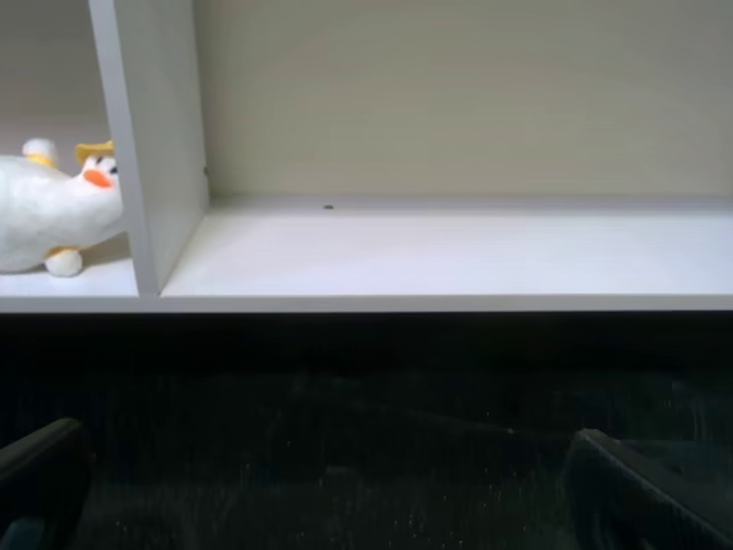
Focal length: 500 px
camera range to the surface at x=54, y=190:
12 inches
camera range to the surface at x=466, y=239:
16 inches
camera range to the surface at x=167, y=338:
16 inches
camera range to the surface at x=167, y=388:
14 inches
camera range to the surface at x=261, y=436:
13 inches
camera range to the surface at x=469, y=342:
17 inches
